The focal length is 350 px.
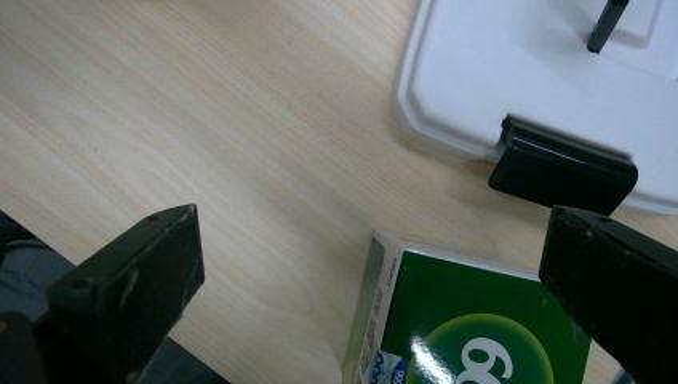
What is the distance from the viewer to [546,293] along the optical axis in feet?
0.407

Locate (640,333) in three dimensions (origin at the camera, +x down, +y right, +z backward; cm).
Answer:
(2.6, 5.5, -6.3)

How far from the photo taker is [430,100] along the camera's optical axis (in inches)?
6.86

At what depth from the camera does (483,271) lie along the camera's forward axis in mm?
124

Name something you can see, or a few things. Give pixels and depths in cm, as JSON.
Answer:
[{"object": "white lid", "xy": [512, 72], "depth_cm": 17.5}, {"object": "counter", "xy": [208, 120], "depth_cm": 19.7}, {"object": "green box", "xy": [470, 319], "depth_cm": 12.4}]

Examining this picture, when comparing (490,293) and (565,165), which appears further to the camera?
(565,165)

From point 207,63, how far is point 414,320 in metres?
0.173

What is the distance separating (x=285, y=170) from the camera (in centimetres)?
19.8

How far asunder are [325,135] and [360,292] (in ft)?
0.296

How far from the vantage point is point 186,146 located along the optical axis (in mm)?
197

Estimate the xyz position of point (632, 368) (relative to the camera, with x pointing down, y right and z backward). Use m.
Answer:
(0.033, 0.055, -0.065)

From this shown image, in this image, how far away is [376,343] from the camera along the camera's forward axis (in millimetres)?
130

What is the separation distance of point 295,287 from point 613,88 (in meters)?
0.198

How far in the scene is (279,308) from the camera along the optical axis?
0.198 meters

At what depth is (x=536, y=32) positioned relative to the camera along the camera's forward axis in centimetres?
17.5

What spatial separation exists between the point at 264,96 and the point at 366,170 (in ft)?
0.236

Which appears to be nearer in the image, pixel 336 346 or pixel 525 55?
pixel 525 55
